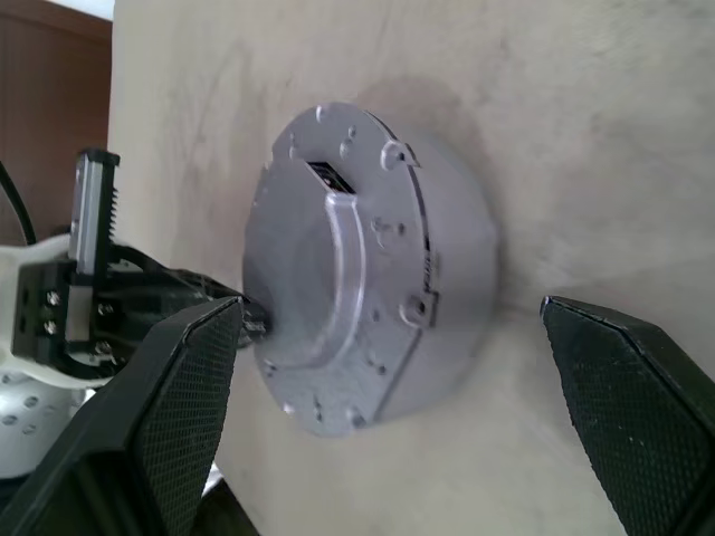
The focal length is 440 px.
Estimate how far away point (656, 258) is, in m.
0.089
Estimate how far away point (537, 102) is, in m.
0.107
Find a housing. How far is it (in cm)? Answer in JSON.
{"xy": [369, 302], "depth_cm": 10.9}
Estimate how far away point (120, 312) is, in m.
0.160
